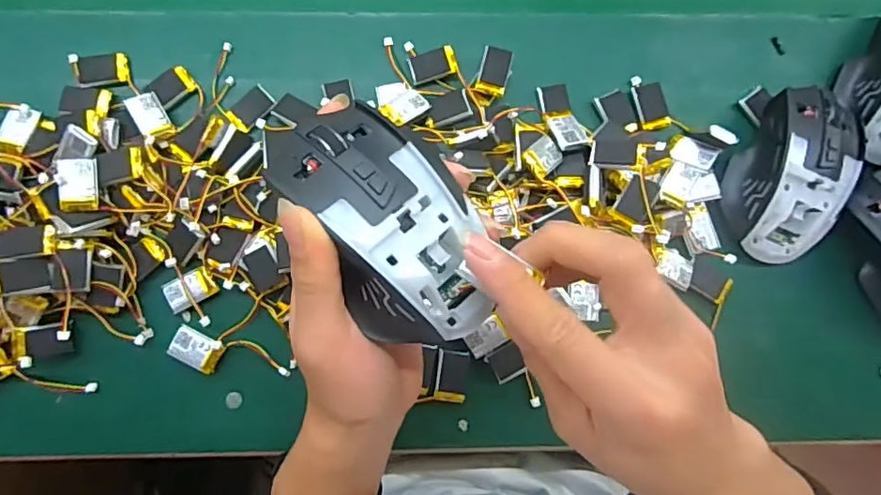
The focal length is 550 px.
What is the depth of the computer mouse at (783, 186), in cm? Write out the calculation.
Edges: (840, 103), (742, 252)
Actual size ≈ 11.6 cm
Size in the image = √((840 - 742)² + (252 - 103)²) = 178 px
Distance from the camera = focal length · actual size / size in the image = 550 · 11.6 / 178 = 35.8 cm
